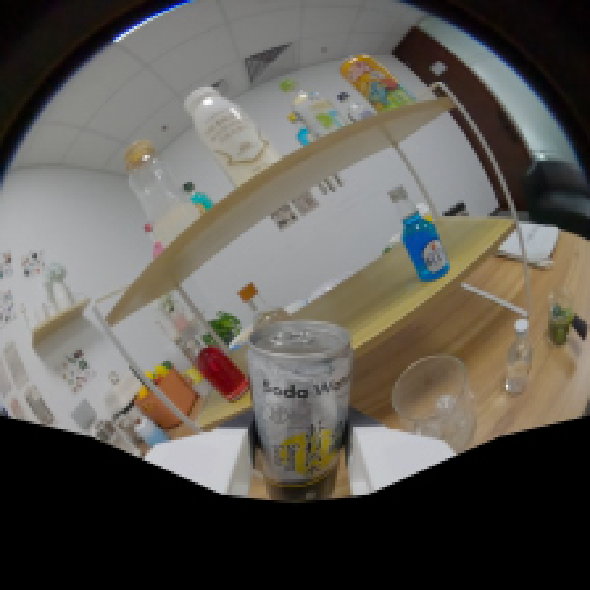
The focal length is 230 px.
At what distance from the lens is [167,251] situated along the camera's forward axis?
0.565ft

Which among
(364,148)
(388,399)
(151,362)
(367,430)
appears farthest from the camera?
(151,362)

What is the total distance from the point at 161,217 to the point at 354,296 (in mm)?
249

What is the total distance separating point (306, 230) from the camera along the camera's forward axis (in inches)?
76.59

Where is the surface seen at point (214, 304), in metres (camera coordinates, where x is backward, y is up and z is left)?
(-2.111, -0.072, 0.769)

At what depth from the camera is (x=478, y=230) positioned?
21.8 centimetres

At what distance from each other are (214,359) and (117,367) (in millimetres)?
988

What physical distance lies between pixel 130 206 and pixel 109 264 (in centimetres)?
81.3

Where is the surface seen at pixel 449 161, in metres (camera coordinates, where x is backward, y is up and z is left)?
(-1.740, 1.477, -1.684)

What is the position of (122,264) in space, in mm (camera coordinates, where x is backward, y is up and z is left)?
(-1187, 211, 1136)

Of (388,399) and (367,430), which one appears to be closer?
(367,430)

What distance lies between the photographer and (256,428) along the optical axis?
110mm

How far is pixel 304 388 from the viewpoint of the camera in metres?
0.089

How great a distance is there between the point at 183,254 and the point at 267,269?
185.4 cm

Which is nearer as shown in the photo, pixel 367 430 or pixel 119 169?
pixel 367 430

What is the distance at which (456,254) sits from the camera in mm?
213

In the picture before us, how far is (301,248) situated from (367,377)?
5.607 feet

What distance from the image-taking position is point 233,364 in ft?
0.808

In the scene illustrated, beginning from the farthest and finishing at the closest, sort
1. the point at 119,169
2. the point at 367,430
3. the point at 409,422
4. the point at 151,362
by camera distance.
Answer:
the point at 119,169, the point at 151,362, the point at 409,422, the point at 367,430

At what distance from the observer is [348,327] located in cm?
23.9

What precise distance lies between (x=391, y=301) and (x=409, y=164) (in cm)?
28.0

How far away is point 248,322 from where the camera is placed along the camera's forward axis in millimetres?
2160

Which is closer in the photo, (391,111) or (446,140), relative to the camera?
(391,111)
